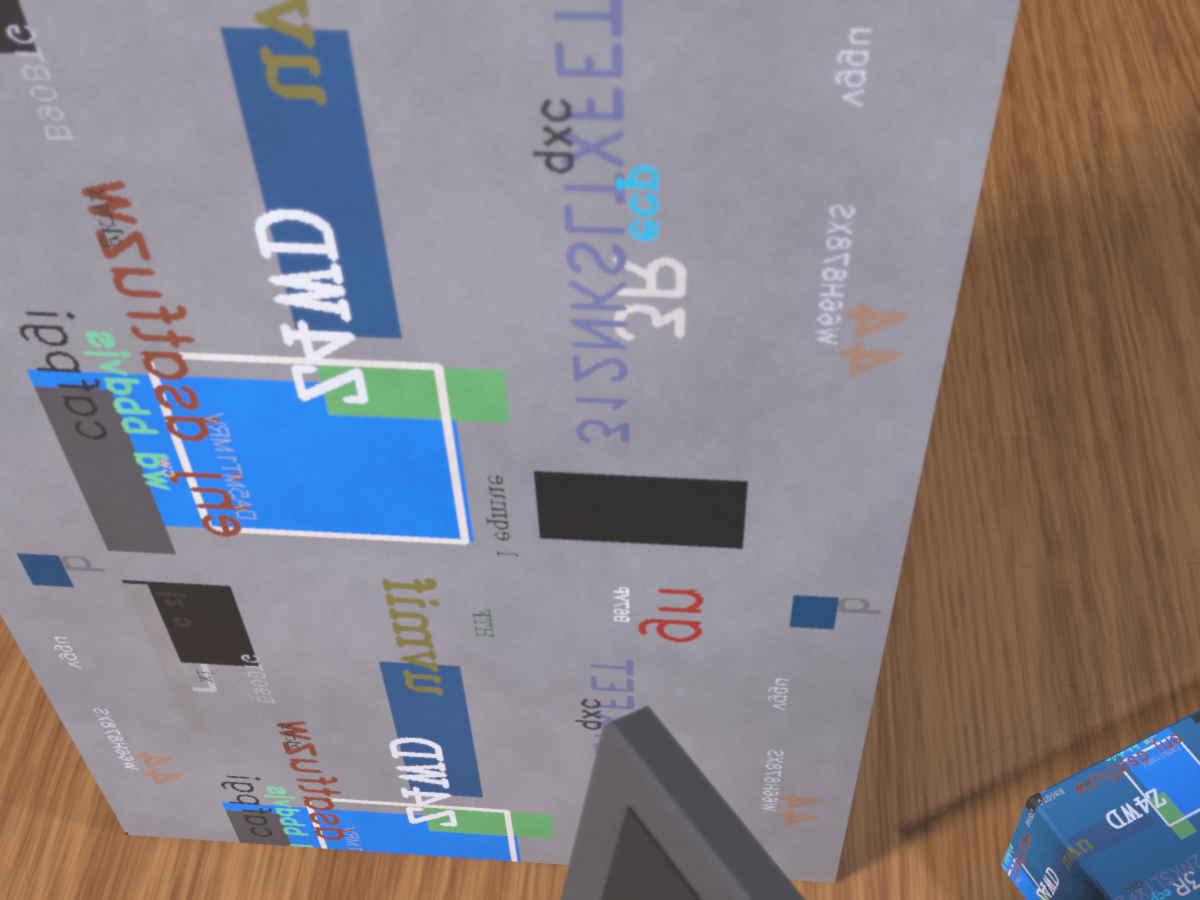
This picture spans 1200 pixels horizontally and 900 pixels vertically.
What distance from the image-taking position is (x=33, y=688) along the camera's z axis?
0.447 meters

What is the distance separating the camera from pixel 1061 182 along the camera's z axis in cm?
59.1

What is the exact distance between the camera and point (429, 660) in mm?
333

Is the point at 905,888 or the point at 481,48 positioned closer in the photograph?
the point at 481,48

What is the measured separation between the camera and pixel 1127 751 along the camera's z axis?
379mm

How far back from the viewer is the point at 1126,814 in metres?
0.368

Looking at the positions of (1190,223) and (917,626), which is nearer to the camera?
(917,626)

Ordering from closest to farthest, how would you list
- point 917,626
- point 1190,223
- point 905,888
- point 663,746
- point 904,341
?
1. point 663,746
2. point 904,341
3. point 905,888
4. point 917,626
5. point 1190,223

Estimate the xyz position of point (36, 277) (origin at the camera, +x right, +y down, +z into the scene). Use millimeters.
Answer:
(-96, -29, 253)

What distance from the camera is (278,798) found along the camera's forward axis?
389mm

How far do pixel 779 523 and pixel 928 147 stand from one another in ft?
0.298

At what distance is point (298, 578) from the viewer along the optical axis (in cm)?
31.3

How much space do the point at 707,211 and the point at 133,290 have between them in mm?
99

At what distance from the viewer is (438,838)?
39.9 cm

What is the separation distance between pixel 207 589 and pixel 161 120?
0.408 ft

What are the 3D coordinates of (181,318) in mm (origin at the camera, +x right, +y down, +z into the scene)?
(-72, -23, 257)

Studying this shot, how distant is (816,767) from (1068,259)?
283mm

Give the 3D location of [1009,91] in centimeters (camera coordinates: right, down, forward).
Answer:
(17.4, -15.2, 63.2)

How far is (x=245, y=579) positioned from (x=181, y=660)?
4.0 cm

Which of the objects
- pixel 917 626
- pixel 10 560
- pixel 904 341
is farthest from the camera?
pixel 917 626

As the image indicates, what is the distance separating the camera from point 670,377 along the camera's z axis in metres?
0.258

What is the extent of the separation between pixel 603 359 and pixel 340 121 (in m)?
0.062
